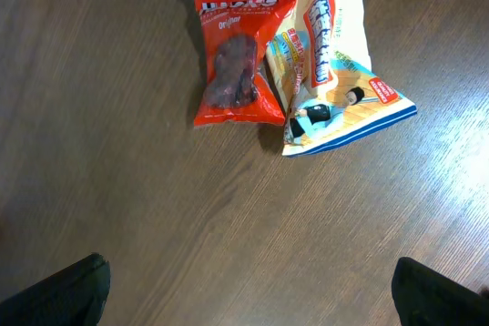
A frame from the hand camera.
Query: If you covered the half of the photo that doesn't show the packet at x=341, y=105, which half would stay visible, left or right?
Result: Right
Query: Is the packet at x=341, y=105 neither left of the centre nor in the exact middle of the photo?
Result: Yes
